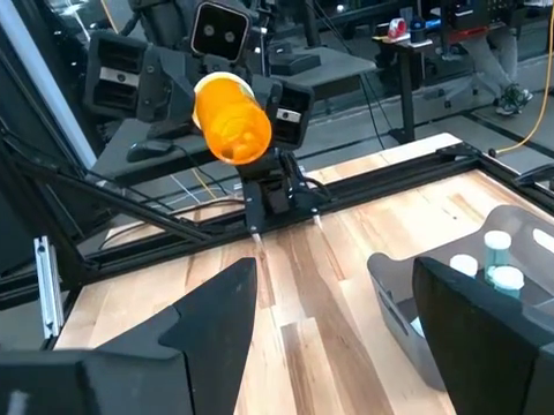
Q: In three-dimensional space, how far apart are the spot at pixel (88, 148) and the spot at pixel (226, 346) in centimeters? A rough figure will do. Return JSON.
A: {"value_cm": 361}
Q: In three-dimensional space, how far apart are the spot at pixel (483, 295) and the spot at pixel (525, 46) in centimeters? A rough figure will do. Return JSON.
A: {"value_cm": 385}
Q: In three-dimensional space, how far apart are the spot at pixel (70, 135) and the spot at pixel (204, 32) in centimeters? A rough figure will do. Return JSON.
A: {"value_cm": 328}
